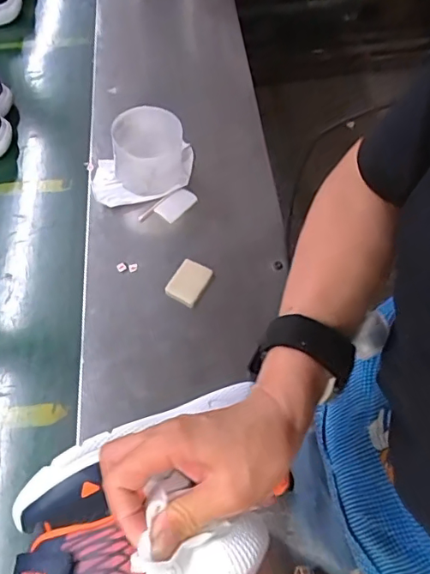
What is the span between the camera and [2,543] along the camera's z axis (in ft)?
1.631

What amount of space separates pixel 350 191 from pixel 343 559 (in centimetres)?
35.3

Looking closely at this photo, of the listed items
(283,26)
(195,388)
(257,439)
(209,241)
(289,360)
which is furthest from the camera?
(283,26)

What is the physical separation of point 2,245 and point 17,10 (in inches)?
21.66

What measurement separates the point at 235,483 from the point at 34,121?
75.6cm

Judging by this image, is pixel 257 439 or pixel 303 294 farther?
pixel 303 294

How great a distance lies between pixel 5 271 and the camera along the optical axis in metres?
0.674

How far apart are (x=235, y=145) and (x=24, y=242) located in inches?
13.25

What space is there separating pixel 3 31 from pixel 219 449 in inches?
38.47

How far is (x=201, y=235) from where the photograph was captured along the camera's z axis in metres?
0.680

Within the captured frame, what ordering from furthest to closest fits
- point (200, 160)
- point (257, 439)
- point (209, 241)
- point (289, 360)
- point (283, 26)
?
1. point (283, 26)
2. point (200, 160)
3. point (209, 241)
4. point (289, 360)
5. point (257, 439)

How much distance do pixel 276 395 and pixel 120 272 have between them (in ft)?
1.259

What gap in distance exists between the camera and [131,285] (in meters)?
0.638

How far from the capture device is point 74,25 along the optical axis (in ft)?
3.145

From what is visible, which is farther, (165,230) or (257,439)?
(165,230)

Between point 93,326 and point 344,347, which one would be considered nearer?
point 344,347

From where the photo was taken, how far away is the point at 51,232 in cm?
69.9

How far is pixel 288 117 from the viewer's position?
72.90 inches

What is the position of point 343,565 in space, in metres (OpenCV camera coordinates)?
(0.121, 0.262, 0.489)

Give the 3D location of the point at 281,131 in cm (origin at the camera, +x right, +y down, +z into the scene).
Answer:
(23.9, -56.1, 185.3)

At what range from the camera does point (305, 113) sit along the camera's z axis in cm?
186.4

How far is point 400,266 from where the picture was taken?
1.028 ft

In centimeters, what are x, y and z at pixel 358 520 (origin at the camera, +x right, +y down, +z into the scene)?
(11.4, 18.6, 41.6)
